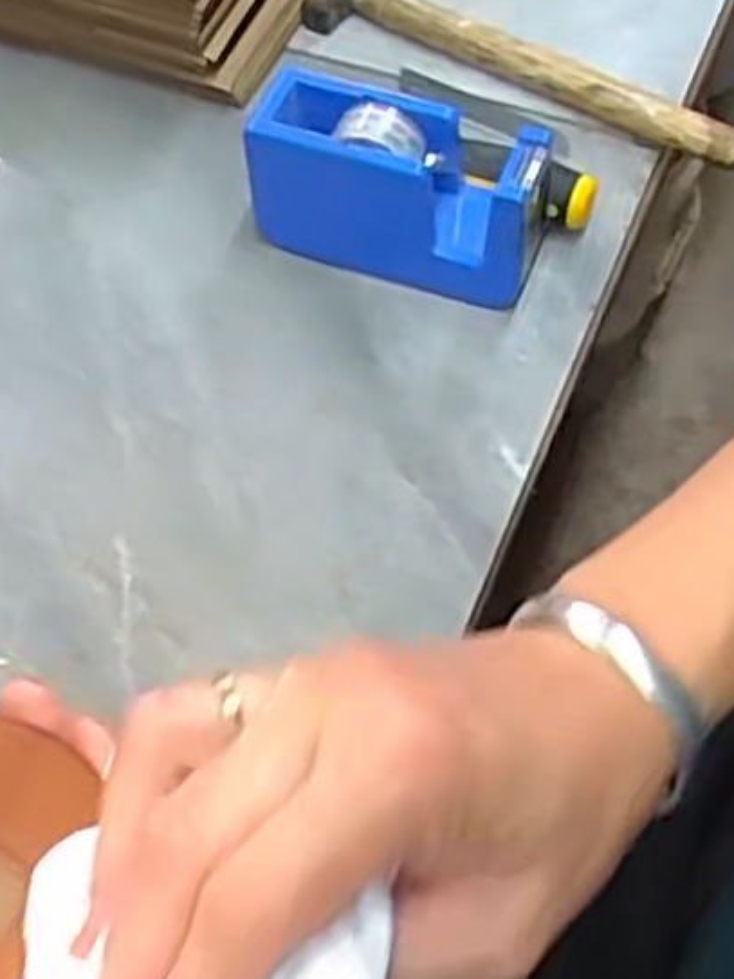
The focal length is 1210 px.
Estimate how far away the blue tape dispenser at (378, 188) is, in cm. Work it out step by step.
Endpoints: (243, 150), (541, 226)
Real span ≈ 13.9 cm
Span in pixels = √((541 - 243)² + (226 - 150)²) = 308 px
Depth = focal length · real span / span in pixels = 1210 · 13.9 / 308 = 54.6 cm
